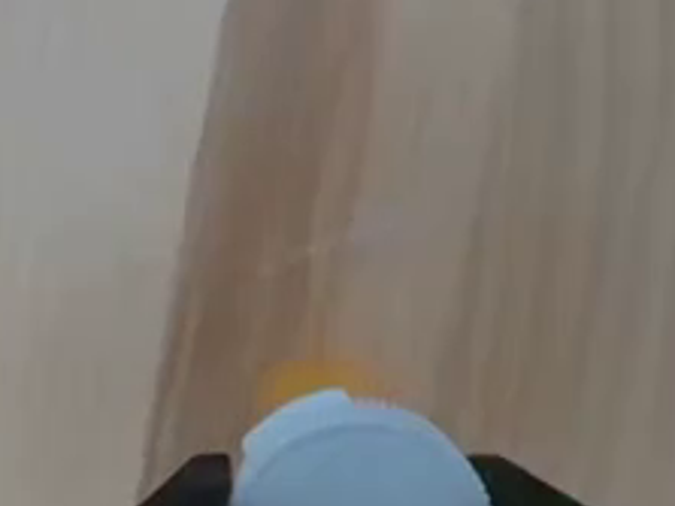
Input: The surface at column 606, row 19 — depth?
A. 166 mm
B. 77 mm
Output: A
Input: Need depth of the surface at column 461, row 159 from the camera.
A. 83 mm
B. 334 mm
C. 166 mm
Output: C
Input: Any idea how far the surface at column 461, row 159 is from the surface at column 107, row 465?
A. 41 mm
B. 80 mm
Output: B
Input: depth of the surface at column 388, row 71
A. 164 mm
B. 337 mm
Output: A
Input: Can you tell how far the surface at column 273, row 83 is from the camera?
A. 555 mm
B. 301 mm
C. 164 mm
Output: C
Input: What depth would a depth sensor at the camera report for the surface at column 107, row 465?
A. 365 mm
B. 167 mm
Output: B
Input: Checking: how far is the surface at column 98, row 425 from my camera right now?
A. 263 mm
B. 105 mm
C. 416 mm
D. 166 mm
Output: D
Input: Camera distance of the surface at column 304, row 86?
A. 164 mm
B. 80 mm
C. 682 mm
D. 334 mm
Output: A
